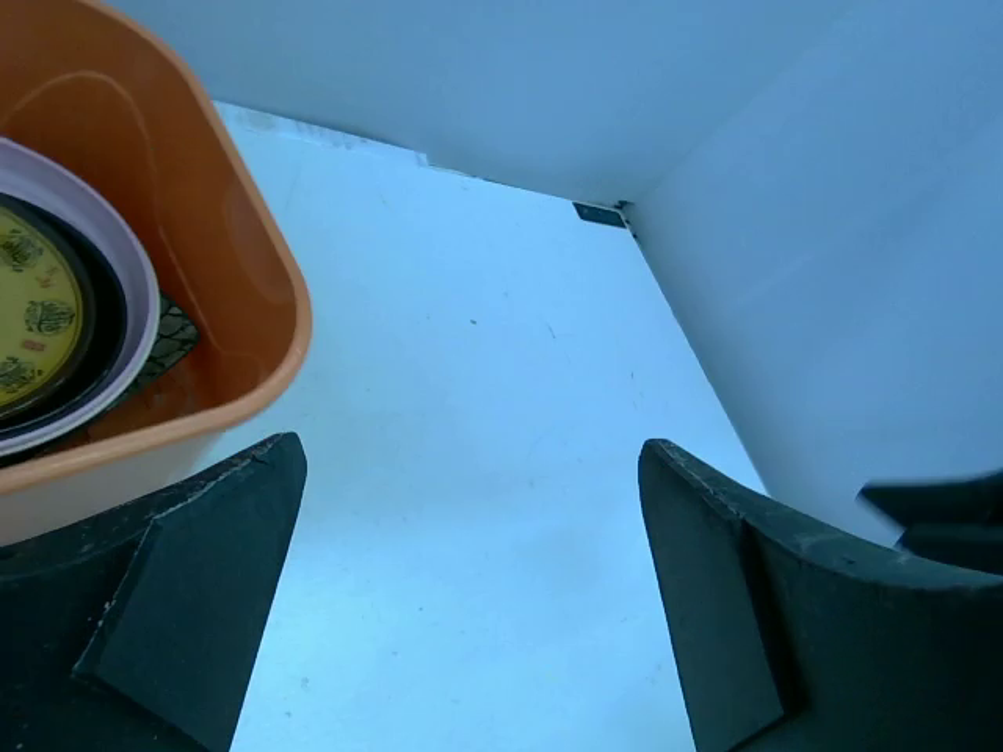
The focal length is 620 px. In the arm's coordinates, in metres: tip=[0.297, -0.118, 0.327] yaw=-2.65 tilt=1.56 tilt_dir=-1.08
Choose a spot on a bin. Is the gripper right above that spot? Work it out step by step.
Bin: at (237, 267)
Spot straight below the gripper: (180, 687)
Offset right in the image ≈ -0.058 m (measured in the arm's xy plane; from this camera angle, the point appears right of the landing spot)
Offset up in the image ≈ 0.197 m
Image right, in the arm's axes = (cos(yaw), sin(yaw)) = (cos(-2.65), sin(-2.65)) = (-0.882, -0.472)
Image up, in the arm's axes = (-sin(yaw), cos(yaw)) = (0.472, -0.882)
Move = offset right · image right + offset up · image up = -0.058 · (-0.882, -0.472) + 0.197 · (0.472, -0.882) = (0.144, -0.146) m
Target = tip + move = (0.297, -0.118) + (0.144, -0.146) = (0.441, -0.264) m
Length of the move = √(0.144² + (-0.146)²) = 0.205 m
Lined up (within 0.02 m)? 0.205 ≥ 0.02, so no
